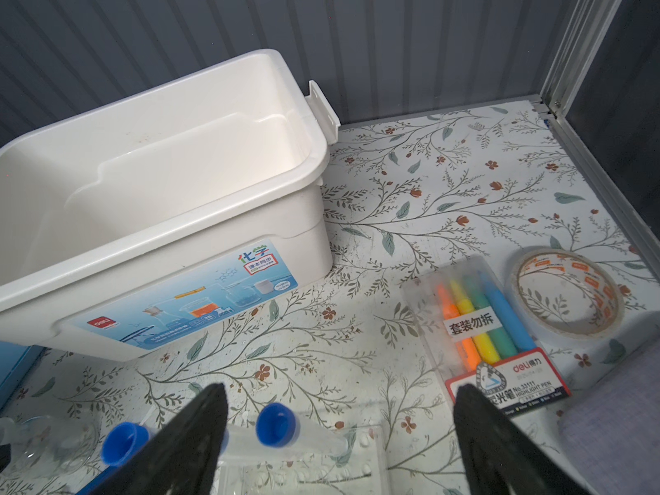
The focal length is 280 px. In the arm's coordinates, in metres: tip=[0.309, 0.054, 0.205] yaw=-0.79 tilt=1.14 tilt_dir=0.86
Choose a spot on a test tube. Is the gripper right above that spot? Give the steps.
Test tube: at (286, 430)
Where the gripper would land: (373, 444)
Offset right in the image: about -0.028 m
Offset up in the image: about -0.005 m, after correcting for the viewing angle (in raw pixels, the point is above the landing spot)
Image right, in the arm's axes = (cos(yaw), sin(yaw)) = (cos(-0.79), sin(-0.79)) = (0.704, -0.710)
Image up, in the arm's axes = (-sin(yaw), cos(yaw)) = (0.710, 0.704)
Move = offset right * image right + offset up * image up = -0.028 * (0.704, -0.710) + (-0.005) * (0.710, 0.704) = (-0.023, 0.016) m
Goal = tip + move = (0.309, 0.054) + (-0.023, 0.016) = (0.286, 0.070) m
Length of the move = sqrt((-0.023)^2 + 0.016^2) = 0.028 m
Lined up (within 0.02 m)? 0.028 >= 0.02, so no
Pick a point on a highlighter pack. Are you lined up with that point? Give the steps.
Highlighter pack: at (484, 351)
Where the gripper would land: (373, 444)
Offset right in the image: about 0.107 m
Offset up in the image: about 0.063 m
Image right, in the arm's axes = (cos(yaw), sin(yaw)) = (cos(-0.79), sin(-0.79)) = (0.704, -0.710)
Image up, in the arm's axes = (-sin(yaw), cos(yaw)) = (0.710, 0.704)
Move = offset right * image right + offset up * image up = 0.107 * (0.704, -0.710) + 0.063 * (0.710, 0.704) = (0.120, -0.032) m
Goal = tip + move = (0.309, 0.054) + (0.120, -0.032) = (0.429, 0.022) m
Length of the move = sqrt(0.120^2 + (-0.032)^2) = 0.124 m
Lined up (within 0.02 m)? 0.124 >= 0.02, so no
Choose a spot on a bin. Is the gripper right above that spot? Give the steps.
Bin: at (68, 208)
Where the gripper would land: (373, 444)
Offset right in the image: about -0.355 m
Offset up in the image: about 0.226 m
Image right, in the arm's axes = (cos(yaw), sin(yaw)) = (cos(-0.79), sin(-0.79)) = (0.704, -0.710)
Image up, in the arm's axes = (-sin(yaw), cos(yaw)) = (0.710, 0.704)
Move = offset right * image right + offset up * image up = -0.355 * (0.704, -0.710) + 0.226 * (0.710, 0.704) = (-0.089, 0.411) m
Goal = tip + move = (0.309, 0.054) + (-0.089, 0.411) = (0.220, 0.465) m
Length of the move = sqrt((-0.089)^2 + 0.411^2) = 0.421 m
Lined up (within 0.02 m)? 0.421 >= 0.02, so no
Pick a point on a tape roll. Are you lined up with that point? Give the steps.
Tape roll: at (566, 298)
Where the gripper would land: (373, 444)
Offset right in the image: about 0.206 m
Offset up in the image: about 0.111 m
Image right, in the arm's axes = (cos(yaw), sin(yaw)) = (cos(-0.79), sin(-0.79)) = (0.704, -0.710)
Image up, in the arm's axes = (-sin(yaw), cos(yaw)) = (0.710, 0.704)
Move = offset right * image right + offset up * image up = 0.206 * (0.704, -0.710) + 0.111 * (0.710, 0.704) = (0.224, -0.068) m
Goal = tip + move = (0.309, 0.054) + (0.224, -0.068) = (0.533, -0.014) m
Length of the move = sqrt(0.224^2 + (-0.068)^2) = 0.234 m
Lined up (within 0.02 m)? 0.234 >= 0.02, so no
